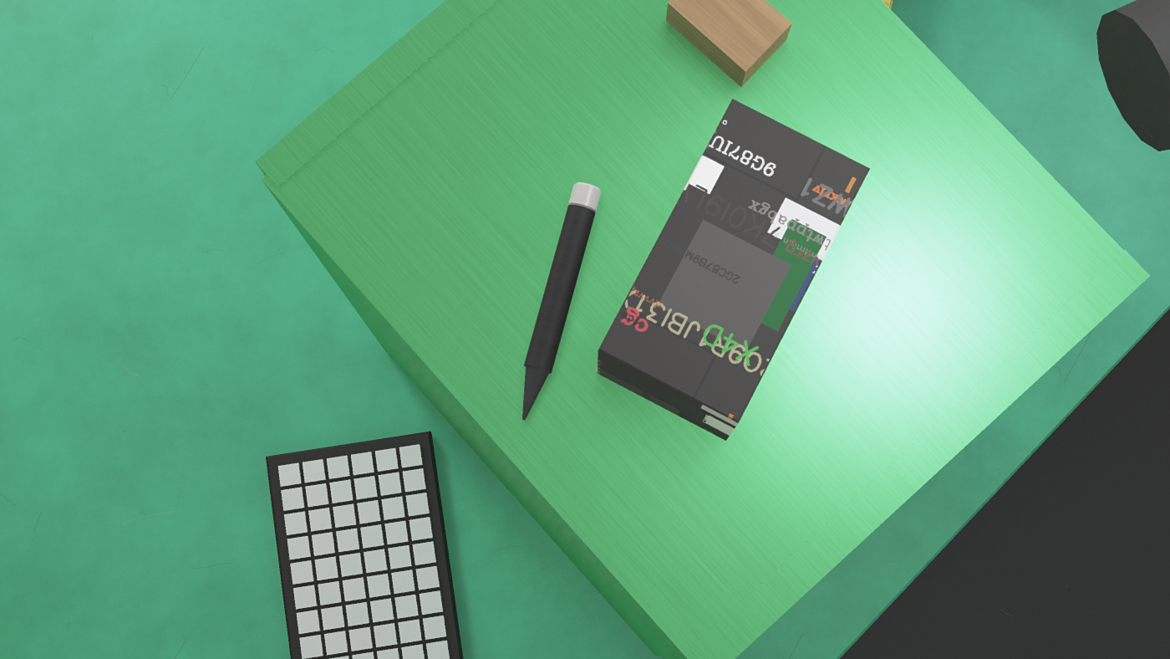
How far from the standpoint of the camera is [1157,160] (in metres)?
1.436

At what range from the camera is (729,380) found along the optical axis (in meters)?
0.784

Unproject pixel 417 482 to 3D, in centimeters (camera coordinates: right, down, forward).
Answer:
(-13.0, 11.9, 137.6)

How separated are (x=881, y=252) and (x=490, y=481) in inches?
23.19

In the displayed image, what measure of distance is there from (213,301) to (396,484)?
0.212m

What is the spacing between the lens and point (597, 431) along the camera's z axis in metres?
0.855

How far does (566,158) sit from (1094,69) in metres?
0.723

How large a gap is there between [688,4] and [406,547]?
0.628 metres

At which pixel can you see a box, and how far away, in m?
(729, 269), 0.793 m

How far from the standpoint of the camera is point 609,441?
85.4 centimetres

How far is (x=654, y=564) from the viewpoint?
844mm

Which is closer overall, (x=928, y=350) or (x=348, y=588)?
(x=928, y=350)

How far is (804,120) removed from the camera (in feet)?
2.890

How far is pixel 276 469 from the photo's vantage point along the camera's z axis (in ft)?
4.531

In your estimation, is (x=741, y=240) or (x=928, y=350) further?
(x=928, y=350)

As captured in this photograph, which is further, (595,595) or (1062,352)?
(595,595)

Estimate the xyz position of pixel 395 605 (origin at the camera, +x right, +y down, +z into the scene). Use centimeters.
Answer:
(-14.5, 21.2, 136.3)

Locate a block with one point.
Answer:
(731, 32)

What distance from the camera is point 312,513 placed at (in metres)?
1.372
